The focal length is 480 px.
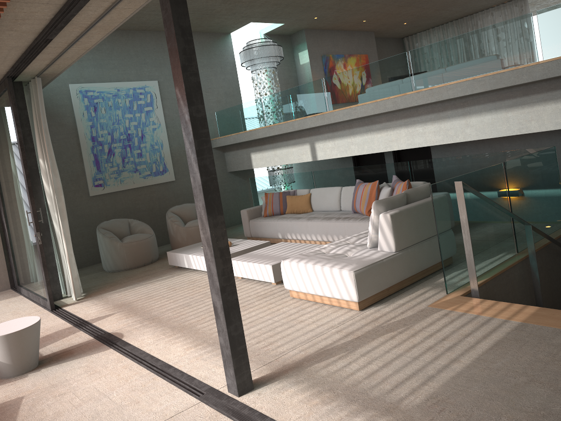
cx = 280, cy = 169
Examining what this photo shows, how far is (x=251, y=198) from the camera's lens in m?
11.1

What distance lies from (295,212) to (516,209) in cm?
371

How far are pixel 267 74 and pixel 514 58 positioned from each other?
651cm

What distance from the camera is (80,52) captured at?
17.9ft

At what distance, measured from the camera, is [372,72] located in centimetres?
718

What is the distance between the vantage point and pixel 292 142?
8.91m

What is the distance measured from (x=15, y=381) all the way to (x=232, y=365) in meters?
2.16

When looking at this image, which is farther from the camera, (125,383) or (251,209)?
(251,209)

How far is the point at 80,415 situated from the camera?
321 centimetres

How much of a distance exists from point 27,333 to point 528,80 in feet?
18.2

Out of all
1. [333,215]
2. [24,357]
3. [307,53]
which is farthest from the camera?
[307,53]

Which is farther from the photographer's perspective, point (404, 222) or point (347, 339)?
point (404, 222)

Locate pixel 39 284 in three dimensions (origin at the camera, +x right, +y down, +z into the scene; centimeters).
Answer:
(-317, 151, 635)

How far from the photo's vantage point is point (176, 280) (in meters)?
6.46

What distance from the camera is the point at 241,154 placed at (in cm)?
1023

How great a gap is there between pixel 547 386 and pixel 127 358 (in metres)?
3.12

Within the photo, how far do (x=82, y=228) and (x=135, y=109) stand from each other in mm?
2467

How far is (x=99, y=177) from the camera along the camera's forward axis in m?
8.92

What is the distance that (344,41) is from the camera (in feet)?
41.7

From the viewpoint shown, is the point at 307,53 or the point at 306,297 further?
the point at 307,53

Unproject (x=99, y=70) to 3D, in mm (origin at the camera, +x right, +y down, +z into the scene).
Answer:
(-3394, -1858, 9103)

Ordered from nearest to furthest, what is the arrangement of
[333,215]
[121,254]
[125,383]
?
[125,383] → [333,215] → [121,254]

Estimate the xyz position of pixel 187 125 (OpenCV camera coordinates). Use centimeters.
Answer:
(-58, -27, 301)
